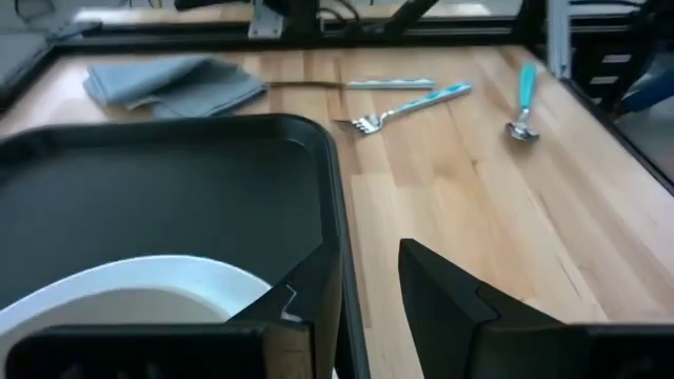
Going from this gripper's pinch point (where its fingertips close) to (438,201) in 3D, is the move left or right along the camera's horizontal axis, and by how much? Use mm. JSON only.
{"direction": "right", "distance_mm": 83}

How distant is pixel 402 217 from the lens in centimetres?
30.8

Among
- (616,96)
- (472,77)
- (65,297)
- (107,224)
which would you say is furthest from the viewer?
(616,96)

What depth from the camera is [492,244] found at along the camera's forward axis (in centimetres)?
29.1

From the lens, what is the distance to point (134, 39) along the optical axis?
49.5cm

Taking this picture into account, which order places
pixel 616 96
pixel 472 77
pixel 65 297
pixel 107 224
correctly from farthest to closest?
pixel 616 96, pixel 472 77, pixel 107 224, pixel 65 297

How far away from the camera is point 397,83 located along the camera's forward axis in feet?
1.460

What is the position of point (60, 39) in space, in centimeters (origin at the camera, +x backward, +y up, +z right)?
(-48.3, 22.0, -40.0)

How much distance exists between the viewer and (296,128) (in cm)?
36.8

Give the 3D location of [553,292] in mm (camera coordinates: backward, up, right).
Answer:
(-264, -77, 166)

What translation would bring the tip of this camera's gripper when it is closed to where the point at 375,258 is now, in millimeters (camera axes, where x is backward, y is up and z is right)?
(-169, -34, 19)

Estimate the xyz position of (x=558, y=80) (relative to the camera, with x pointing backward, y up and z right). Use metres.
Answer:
(-0.481, 0.161, 0.311)

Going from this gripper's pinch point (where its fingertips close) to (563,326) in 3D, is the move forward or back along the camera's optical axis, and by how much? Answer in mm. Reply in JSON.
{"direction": "back", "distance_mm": 70}

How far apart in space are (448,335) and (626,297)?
282 mm

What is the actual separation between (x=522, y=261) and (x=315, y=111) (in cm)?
27.3

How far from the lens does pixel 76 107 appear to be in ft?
1.295

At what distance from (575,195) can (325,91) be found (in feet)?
0.995

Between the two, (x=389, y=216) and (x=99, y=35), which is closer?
(x=389, y=216)

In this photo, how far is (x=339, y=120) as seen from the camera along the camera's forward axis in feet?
1.312

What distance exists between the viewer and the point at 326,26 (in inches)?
21.06

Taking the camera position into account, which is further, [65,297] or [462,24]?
[462,24]

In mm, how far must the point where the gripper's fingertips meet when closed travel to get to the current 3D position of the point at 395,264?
174

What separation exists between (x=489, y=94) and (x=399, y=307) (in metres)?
0.329

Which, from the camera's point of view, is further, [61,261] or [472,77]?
[472,77]

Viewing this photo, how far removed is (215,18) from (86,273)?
0.468 meters

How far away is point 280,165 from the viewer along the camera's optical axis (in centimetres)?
34.5

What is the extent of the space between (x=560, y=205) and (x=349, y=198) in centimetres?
20.2
